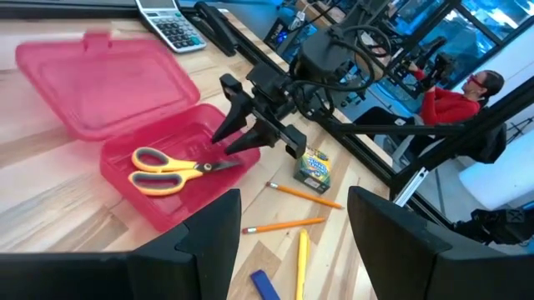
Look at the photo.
If the hand sits mid-frame, which side of it, right or left, has more room to spare because of the yellow-handled scissors? Answer: right
Suppose you stand behind the camera facing the same way. Which shoulder, left or right, is the yellow-handled scissors farther from? Answer: right
